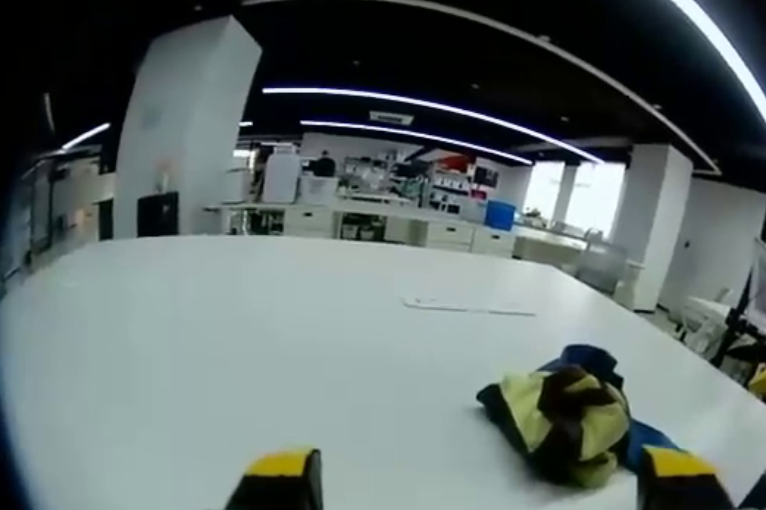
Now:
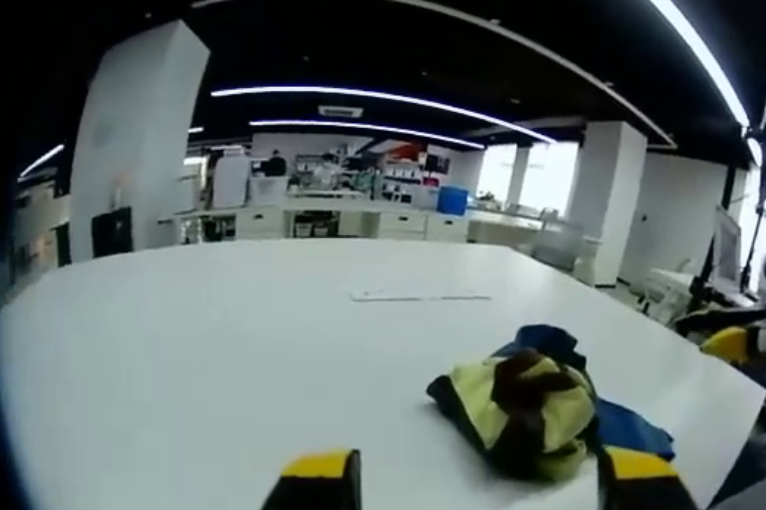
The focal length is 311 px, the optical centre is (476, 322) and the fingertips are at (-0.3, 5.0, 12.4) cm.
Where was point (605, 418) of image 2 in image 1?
[635, 435]
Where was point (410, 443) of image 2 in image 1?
[455, 444]
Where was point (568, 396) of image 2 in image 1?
[605, 410]
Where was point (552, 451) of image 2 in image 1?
[587, 460]
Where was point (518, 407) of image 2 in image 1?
[561, 417]
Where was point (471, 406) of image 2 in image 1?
[517, 413]
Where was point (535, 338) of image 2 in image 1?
[580, 357]
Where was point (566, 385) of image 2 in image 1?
[605, 401]
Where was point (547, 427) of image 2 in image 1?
[585, 437]
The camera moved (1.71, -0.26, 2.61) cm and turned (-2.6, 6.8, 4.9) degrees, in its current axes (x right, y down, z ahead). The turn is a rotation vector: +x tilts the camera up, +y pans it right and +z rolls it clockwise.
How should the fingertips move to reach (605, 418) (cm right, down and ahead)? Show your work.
Match in image 1: (635, 435)
Lens distortion: too large to triangulate
Depth ≈ 32.3 cm
Right of the camera ≈ 14.8 cm
Down from the camera ≈ 11.1 cm
Offset = (right, down, depth) - fingertips = (14.8, 11.1, 32.3) - (-0.3, 5.0, 12.4) = (15.1, 6.1, 19.9) cm
Would closing now pinch that exact spot? no
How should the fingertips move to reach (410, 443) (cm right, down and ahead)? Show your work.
Match in image 1: (455, 444)
Lens distortion: too large to triangulate
Depth ≈ 26.8 cm
Right of the camera ≈ -6.0 cm
Down from the camera ≈ 11.2 cm
Offset = (right, down, depth) - fingertips = (-6.0, 11.2, 26.8) - (-0.3, 5.0, 12.4) = (-5.7, 6.2, 14.4) cm
Would closing now pinch that exact spot? no
